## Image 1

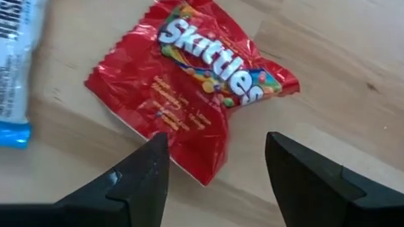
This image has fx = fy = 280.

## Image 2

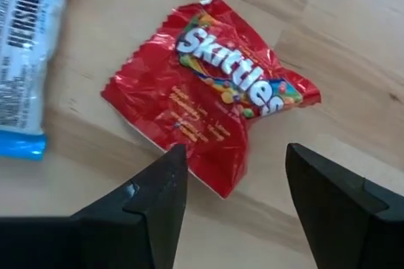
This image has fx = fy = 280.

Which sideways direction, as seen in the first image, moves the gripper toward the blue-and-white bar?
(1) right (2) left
(2) left
